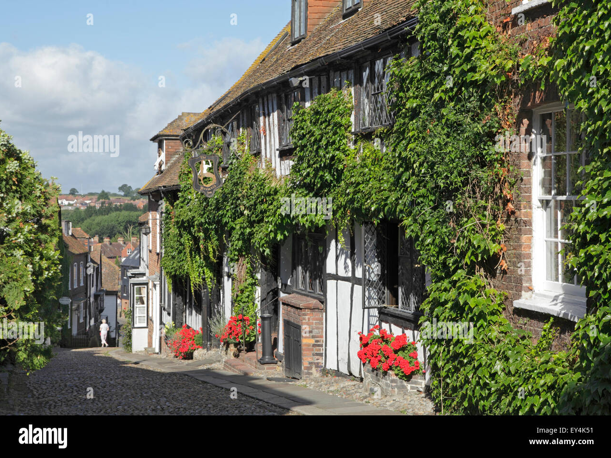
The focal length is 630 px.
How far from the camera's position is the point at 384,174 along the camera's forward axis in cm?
962

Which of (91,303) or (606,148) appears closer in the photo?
(606,148)

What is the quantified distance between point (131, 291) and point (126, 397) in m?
25.4

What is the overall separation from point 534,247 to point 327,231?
5.85 meters

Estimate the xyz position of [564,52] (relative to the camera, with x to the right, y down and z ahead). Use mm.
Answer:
(2536, -1730, 6216)

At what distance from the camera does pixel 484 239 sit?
7.40m

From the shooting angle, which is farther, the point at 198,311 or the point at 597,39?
the point at 198,311

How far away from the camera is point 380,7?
11967 millimetres

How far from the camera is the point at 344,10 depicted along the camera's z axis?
45.2 feet

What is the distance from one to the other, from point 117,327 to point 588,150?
5672 cm

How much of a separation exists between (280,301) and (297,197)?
3036 mm

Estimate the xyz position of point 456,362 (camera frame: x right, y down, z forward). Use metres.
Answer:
(1.86, 1.64, 7.78)

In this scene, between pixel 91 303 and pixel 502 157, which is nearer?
pixel 502 157

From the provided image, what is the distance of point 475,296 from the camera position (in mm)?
7509

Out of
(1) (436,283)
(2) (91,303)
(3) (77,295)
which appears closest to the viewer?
(1) (436,283)

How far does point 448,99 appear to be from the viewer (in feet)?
26.0

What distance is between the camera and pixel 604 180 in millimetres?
5661

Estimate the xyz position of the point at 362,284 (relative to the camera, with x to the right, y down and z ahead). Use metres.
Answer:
(0.98, 0.95, 10.85)

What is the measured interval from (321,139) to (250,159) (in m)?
4.49

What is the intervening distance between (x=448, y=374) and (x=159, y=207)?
67.0 ft

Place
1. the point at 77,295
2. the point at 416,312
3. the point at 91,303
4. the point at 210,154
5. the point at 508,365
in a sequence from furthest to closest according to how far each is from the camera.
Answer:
the point at 91,303 → the point at 77,295 → the point at 210,154 → the point at 416,312 → the point at 508,365

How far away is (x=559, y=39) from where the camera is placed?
625 centimetres
